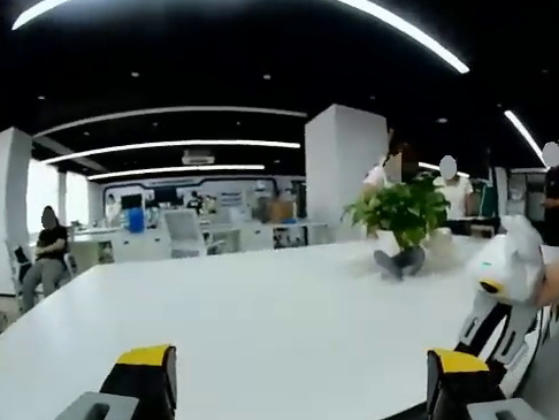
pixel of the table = (x=269, y=313)
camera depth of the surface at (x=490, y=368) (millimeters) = 129
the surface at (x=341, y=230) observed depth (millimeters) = 3068
